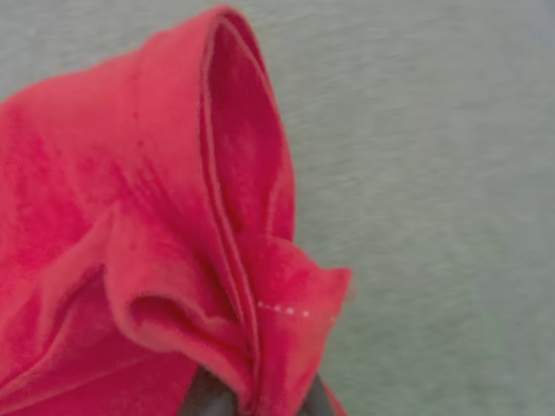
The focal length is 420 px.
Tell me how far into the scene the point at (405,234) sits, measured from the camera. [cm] About 17.9 cm
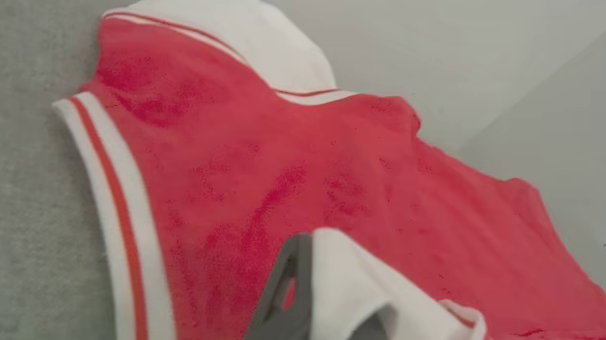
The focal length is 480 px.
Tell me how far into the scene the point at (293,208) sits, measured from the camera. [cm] About 20.1 cm
